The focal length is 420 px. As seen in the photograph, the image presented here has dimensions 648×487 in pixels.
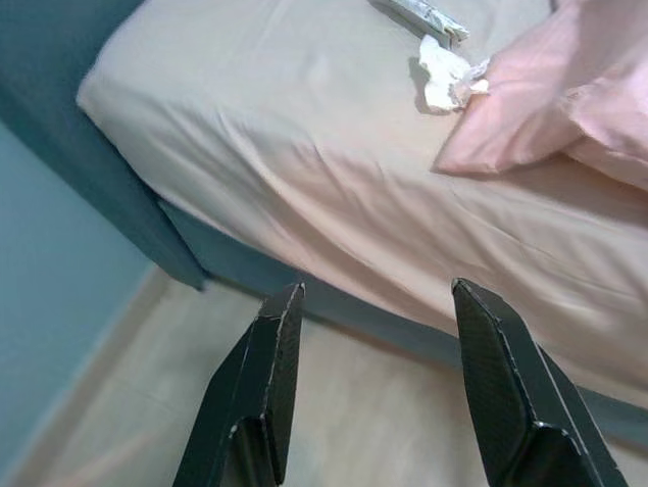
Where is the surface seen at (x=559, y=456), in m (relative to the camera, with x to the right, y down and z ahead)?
(0.036, 0.033, 0.065)

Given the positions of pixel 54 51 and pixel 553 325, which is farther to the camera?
pixel 54 51

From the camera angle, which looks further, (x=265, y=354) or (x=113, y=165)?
(x=113, y=165)

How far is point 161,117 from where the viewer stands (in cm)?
45.1

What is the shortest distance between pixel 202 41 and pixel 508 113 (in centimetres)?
35.5

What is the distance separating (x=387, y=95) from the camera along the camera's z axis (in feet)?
1.405

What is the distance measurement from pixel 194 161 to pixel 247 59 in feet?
0.429

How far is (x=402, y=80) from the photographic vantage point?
0.441 metres

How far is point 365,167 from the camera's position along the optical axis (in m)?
0.384

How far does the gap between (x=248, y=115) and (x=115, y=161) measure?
24.6cm

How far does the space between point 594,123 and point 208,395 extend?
0.938 feet

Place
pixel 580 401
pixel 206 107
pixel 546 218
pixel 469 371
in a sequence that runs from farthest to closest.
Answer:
pixel 206 107, pixel 546 218, pixel 469 371, pixel 580 401

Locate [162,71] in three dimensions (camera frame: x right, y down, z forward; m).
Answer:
(-0.179, -0.191, 0.468)

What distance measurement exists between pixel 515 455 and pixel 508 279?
12.76 inches

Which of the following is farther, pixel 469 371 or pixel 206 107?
pixel 206 107

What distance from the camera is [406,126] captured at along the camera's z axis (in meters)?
0.399

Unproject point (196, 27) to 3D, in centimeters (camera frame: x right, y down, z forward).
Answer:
(-15.6, -26.5, 51.3)

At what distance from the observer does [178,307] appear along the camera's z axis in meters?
0.884

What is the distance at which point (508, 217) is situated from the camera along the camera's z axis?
34.1 centimetres

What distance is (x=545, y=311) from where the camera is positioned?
37.3 cm

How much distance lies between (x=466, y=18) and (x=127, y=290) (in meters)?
0.737

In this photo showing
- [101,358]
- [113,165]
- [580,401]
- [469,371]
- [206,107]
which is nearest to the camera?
[580,401]

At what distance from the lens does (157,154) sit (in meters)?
0.490
